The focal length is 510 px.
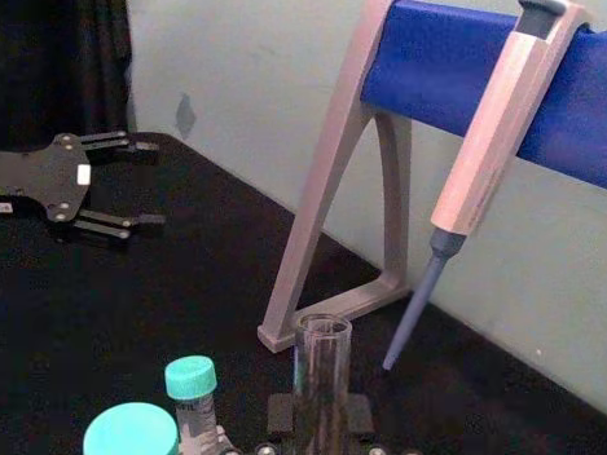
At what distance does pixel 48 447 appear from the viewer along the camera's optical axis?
0.312 metres

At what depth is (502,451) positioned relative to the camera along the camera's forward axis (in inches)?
13.78

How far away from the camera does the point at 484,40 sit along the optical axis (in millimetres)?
288

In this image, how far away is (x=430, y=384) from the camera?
404 millimetres

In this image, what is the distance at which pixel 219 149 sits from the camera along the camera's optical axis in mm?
764

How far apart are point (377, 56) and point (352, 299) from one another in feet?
0.734

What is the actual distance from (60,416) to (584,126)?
35.9cm

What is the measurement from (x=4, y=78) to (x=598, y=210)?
89.4 centimetres

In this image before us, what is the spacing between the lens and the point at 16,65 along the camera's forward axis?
0.854 meters

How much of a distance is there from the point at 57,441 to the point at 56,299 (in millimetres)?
165

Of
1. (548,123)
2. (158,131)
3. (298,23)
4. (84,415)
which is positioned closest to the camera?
(548,123)

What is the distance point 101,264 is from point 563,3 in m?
0.443

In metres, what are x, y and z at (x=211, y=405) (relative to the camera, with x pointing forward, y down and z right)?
(0.225, 0.080, -0.041)

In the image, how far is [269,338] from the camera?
416 millimetres

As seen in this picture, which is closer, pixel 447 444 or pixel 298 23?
pixel 447 444

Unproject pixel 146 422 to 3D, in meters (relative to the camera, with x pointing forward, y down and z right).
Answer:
(0.191, 0.075, -0.060)

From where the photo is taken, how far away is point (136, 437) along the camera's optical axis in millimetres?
184

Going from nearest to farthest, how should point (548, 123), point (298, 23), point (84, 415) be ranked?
1. point (548, 123)
2. point (84, 415)
3. point (298, 23)

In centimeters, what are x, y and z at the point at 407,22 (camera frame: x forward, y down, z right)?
(32.7, -12.9, 6.5)

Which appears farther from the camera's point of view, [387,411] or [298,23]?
[298,23]

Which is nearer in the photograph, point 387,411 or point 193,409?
point 193,409

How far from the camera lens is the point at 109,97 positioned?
0.934m

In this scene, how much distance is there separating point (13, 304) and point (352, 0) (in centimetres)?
42.1
